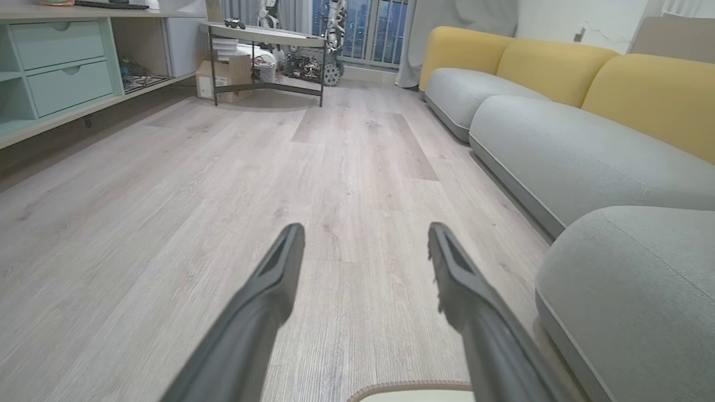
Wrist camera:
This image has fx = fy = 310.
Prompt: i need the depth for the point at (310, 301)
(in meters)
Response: 0.7 metres

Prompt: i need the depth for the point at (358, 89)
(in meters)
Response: 3.0 metres

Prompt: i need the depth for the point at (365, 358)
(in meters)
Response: 0.6 metres

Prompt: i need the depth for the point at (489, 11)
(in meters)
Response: 3.0 metres

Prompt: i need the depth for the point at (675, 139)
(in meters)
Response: 1.1 metres

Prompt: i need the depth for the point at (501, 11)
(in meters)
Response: 3.0 metres

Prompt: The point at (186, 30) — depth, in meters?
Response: 1.8 metres

